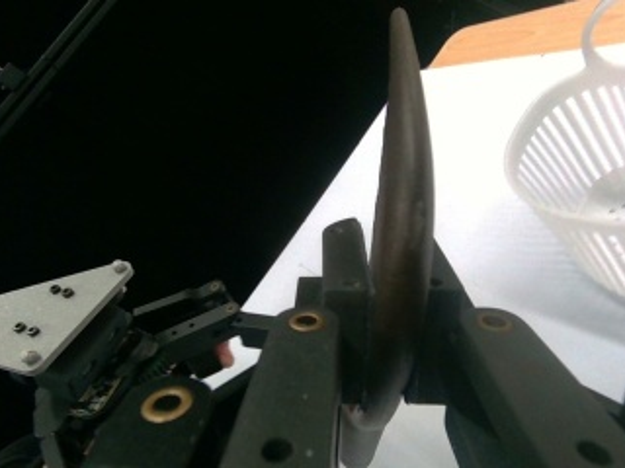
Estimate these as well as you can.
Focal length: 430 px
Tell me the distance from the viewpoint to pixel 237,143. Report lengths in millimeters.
1151 mm
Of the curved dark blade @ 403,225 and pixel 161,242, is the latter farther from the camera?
Yes
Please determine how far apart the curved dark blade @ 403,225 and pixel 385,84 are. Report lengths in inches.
55 in
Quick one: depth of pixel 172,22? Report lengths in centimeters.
101 cm
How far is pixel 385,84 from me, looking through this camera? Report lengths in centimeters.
137 cm
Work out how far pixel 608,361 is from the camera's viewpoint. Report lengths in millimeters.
225 mm
